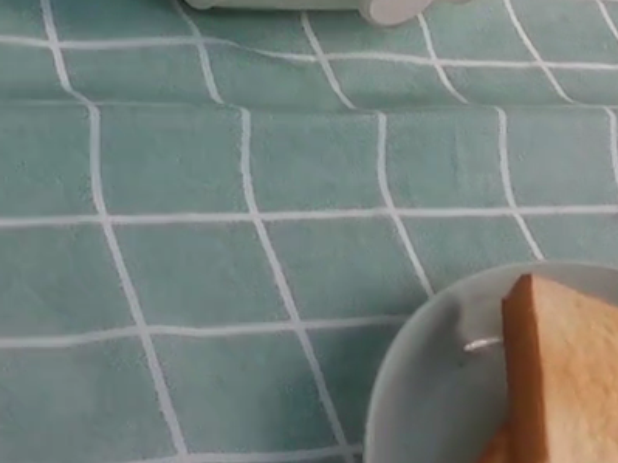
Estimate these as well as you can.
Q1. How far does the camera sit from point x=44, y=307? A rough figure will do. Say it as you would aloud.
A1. Three hundred sixty-six millimetres.

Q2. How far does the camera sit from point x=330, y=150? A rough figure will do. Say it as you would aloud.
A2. Four hundred fifty-three millimetres.

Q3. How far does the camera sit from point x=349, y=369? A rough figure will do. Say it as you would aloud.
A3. Three hundred ninety-eight millimetres.

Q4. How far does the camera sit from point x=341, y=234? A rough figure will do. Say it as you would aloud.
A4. Four hundred thirty-four millimetres.

